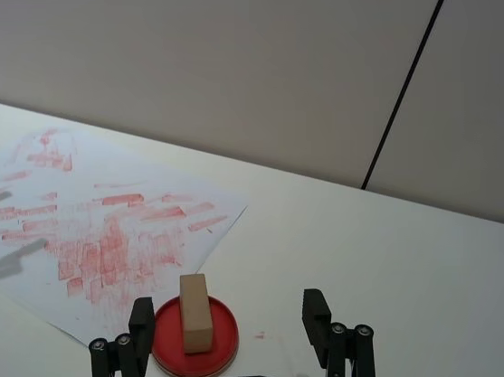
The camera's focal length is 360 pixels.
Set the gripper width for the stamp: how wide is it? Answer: 1.9 cm
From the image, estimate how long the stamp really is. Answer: 5.3 cm
